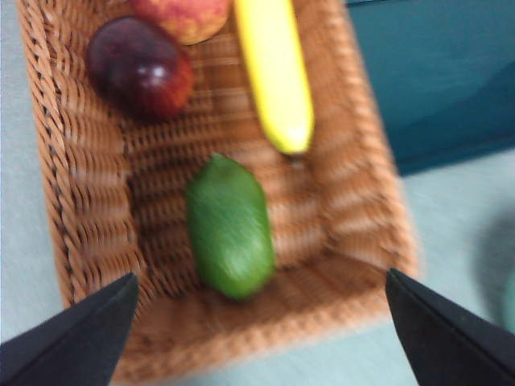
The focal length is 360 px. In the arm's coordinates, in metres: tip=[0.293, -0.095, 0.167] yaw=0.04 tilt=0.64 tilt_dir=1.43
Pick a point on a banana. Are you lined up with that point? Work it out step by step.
Banana: pixel (275, 72)
Going straight down, the gripper lands at: (245, 286)
Error right in the picture: about 0.020 m
Error up in the picture: about 0.140 m
Picture right, in the arm's axes = (cos(yaw), sin(yaw)) = (cos(0.04), sin(0.04)) = (0.999, 0.040)
Picture up, in the arm's axes = (-sin(yaw), cos(yaw)) = (-0.040, 0.999)
Move = error right * picture right + error up * picture up = 0.020 * (0.999, 0.040) + 0.140 * (-0.040, 0.999) = (0.014, 0.141) m
Goal = tip + move = (0.293, -0.095) + (0.014, 0.141) = (0.307, 0.046) m
Distance to move = sqrt(0.014^2 + 0.141^2) = 0.142 m
Lined up (within 0.02 m)? 0.142 >= 0.02, so no
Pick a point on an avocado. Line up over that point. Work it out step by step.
Avocado: pixel (230, 227)
Going straight down, the gripper lands at: (245, 286)
Error right in the picture: about -0.010 m
Error up in the picture: about 0.032 m
Picture right, in the arm's axes = (cos(yaw), sin(yaw)) = (cos(0.04), sin(0.04)) = (0.999, 0.040)
Picture up, in the arm's axes = (-sin(yaw), cos(yaw)) = (-0.040, 0.999)
Move = error right * picture right + error up * picture up = -0.010 * (0.999, 0.040) + 0.032 * (-0.040, 0.999) = (-0.011, 0.032) m
Goal = tip + move = (0.293, -0.095) + (-0.011, 0.032) = (0.282, -0.063) m
Distance to move = sqrt((-0.011)^2 + 0.032^2) = 0.034 m
Already lined up (within 0.02 m)? 0.034 >= 0.02, so no
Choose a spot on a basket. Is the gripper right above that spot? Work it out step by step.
Basket: pixel (76, 202)
Going straight down, the gripper lands at: (245, 286)
Error right in the picture: about -0.093 m
Error up in the picture: about 0.045 m
Picture right, in the arm's axes = (cos(yaw), sin(yaw)) = (cos(0.04), sin(0.04)) = (0.999, 0.040)
Picture up, in the arm's axes = (-sin(yaw), cos(yaw)) = (-0.040, 0.999)
Move = error right * picture right + error up * picture up = -0.093 * (0.999, 0.040) + 0.045 * (-0.040, 0.999) = (-0.095, 0.041) m
Goal = tip + move = (0.293, -0.095) + (-0.095, 0.041) = (0.198, -0.054) m
Distance to move = sqrt((-0.095)^2 + 0.041^2) = 0.103 m
Lined up (within 0.02 m)? 0.103 >= 0.02, so no
